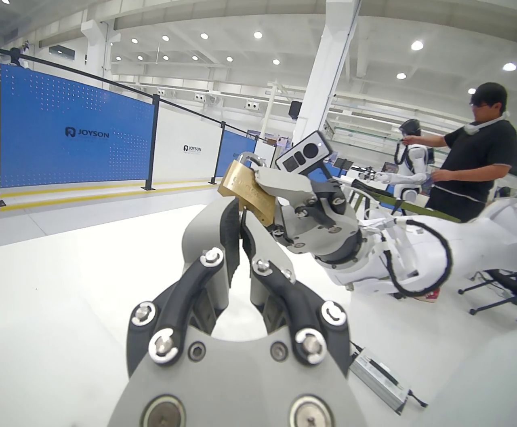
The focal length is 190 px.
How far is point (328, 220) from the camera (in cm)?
16.1
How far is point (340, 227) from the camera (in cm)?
17.2
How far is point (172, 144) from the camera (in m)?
2.65
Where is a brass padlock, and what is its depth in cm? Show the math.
Pixel: (245, 189)
Endpoints: (228, 166), (274, 204)
Size in the image = sqrt((274 - 228)^2 + (204 - 166)^2) = 60 px
Real size: about 4.3 cm
Depth = focal length * real size / size in the image = 190 * 4.3 / 60 = 13.6 cm
